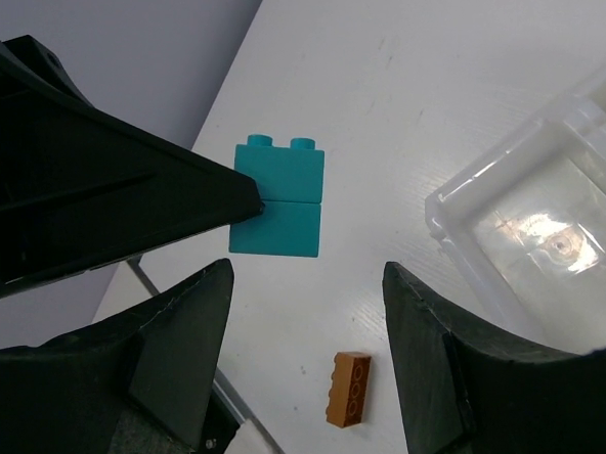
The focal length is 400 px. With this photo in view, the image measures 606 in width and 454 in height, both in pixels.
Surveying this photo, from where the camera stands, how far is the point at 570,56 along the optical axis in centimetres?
32.6

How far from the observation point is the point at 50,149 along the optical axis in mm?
127

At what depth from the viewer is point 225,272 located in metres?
0.142

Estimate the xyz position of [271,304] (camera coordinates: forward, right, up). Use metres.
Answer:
(0.486, -0.037, -0.092)

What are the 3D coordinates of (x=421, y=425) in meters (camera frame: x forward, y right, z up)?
(0.090, 0.027, -0.045)

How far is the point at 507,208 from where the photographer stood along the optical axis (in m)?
0.333

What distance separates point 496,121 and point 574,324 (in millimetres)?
184

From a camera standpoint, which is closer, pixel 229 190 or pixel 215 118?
pixel 229 190

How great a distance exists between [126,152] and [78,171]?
1.6 cm

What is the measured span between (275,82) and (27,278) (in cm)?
50.4

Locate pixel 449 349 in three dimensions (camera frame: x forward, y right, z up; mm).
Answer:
(72, 27, -22)

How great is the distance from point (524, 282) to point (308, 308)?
22.3 cm

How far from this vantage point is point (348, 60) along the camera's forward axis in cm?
49.0

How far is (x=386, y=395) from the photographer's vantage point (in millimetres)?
371

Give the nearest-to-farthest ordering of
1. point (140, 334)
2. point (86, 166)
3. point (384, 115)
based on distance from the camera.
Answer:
point (140, 334), point (86, 166), point (384, 115)

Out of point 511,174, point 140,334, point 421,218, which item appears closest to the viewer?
point 140,334

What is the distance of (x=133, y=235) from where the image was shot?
0.131 meters

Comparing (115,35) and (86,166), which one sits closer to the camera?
(86,166)

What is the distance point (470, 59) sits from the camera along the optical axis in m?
0.385

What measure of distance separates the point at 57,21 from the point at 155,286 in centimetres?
39.4

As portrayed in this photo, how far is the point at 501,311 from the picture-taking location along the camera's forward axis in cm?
25.4

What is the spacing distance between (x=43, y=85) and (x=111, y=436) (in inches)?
4.07

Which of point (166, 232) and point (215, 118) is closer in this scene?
point (166, 232)
